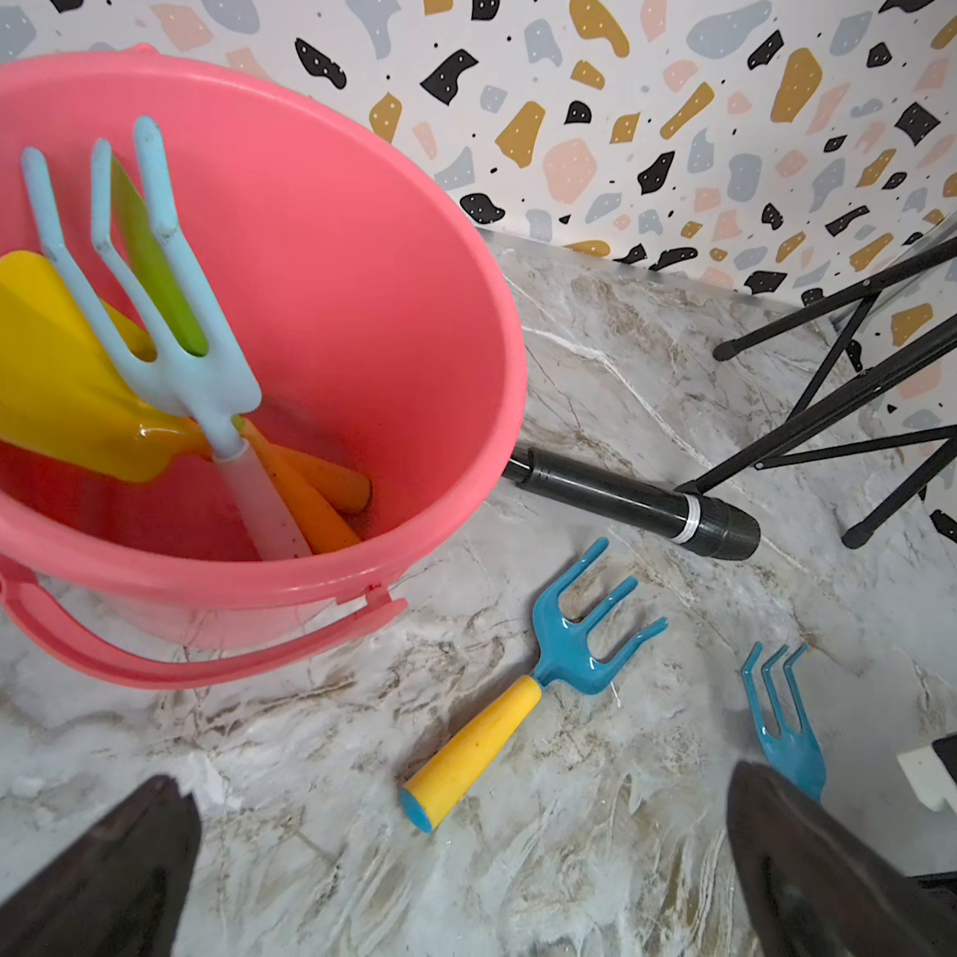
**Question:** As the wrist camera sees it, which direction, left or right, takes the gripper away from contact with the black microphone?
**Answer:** Left

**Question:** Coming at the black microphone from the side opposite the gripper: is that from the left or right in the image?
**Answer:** Right

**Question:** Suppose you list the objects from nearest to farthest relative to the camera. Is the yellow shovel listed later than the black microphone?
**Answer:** No

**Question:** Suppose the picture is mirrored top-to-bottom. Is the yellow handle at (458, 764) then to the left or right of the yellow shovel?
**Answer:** Right

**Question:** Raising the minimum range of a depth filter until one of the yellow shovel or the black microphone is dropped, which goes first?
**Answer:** The yellow shovel

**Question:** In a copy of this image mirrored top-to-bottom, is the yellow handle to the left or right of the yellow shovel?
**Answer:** Right

